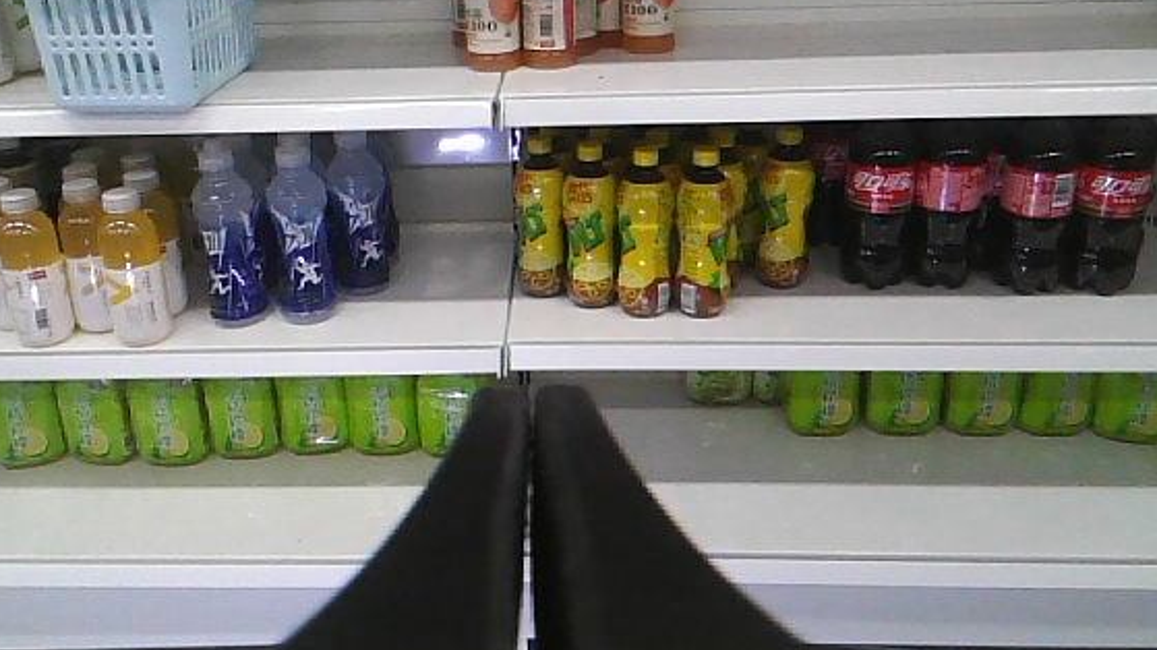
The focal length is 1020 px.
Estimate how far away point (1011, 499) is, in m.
1.29
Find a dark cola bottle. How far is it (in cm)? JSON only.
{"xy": [1120, 145], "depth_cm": 119.0}
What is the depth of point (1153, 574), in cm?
118.0
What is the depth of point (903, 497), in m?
1.30
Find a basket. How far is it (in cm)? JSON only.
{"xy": [141, 19], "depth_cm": 102.0}
